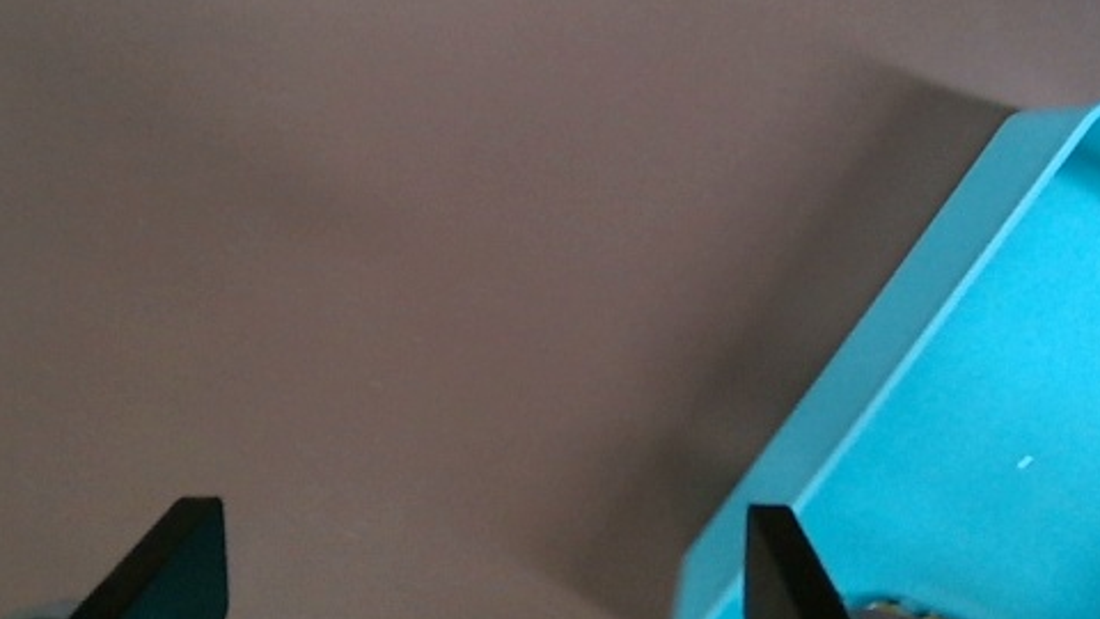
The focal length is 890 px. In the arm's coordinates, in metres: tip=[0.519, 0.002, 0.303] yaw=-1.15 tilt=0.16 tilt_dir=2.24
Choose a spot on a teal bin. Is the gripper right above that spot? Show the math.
Teal bin: at (1032, 455)
Where the gripper would land: (613, 226)
Gap right in the image ≈ 0.213 m
Gap up in the image ≈ -0.115 m
Image right, in the arm's axes = (cos(yaw), sin(yaw)) = (cos(-1.15), sin(-1.15)) = (0.408, -0.913)
Image up, in the arm's axes = (-sin(yaw), cos(yaw)) = (0.913, 0.408)
Move = gap right · image right + gap up · image up = 0.213 · (0.408, -0.913) + (-0.115) · (0.913, 0.408) = (-0.018, -0.241) m
Target = tip + move = (0.519, 0.002) + (-0.018, -0.241) = (0.501, -0.239) m
Length of the move = √((-0.018)² + (-0.241)²) = 0.242 m
Lined up (within 0.02 m)? 0.242 ≥ 0.02, so no
